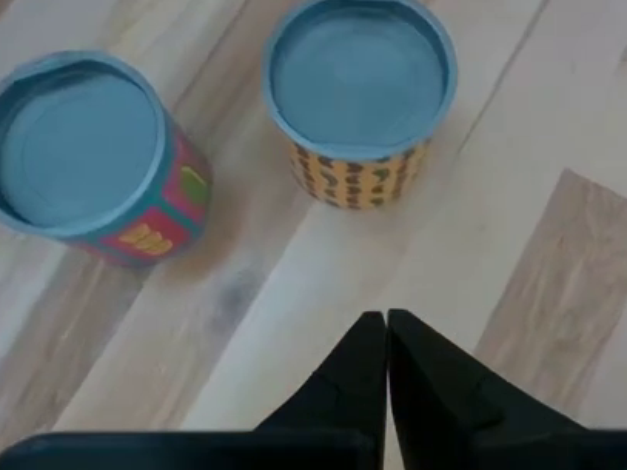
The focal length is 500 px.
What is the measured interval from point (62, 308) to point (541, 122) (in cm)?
22.0

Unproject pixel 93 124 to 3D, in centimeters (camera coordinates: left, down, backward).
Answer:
(7.5, -3.8, -17.4)

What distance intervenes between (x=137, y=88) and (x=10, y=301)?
10.9cm

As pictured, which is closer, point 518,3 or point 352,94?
point 352,94

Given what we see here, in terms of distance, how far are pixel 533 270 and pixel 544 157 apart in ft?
0.17

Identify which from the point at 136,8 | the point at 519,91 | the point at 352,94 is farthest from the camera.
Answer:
the point at 136,8

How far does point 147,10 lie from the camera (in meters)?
0.24

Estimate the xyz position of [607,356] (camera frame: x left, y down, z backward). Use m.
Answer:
(-0.118, 0.049, -0.192)

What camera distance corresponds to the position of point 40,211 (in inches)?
6.60

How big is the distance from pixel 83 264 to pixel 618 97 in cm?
24.4

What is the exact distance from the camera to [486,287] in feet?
0.66

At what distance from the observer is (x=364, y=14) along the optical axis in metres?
0.17

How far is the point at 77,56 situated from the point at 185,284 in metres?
0.09

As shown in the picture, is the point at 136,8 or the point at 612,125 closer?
the point at 612,125

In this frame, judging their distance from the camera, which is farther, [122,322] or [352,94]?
[122,322]

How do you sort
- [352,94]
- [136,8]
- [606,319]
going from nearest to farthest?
[352,94] < [606,319] < [136,8]

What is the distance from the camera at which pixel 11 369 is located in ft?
0.67

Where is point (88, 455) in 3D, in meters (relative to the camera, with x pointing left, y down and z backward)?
(0.016, 0.016, -0.035)

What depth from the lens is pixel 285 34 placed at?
170 millimetres

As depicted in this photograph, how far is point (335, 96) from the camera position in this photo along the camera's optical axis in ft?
0.55

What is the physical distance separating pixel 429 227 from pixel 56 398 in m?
0.17

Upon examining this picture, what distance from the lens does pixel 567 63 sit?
222mm

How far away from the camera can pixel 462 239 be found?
0.677ft
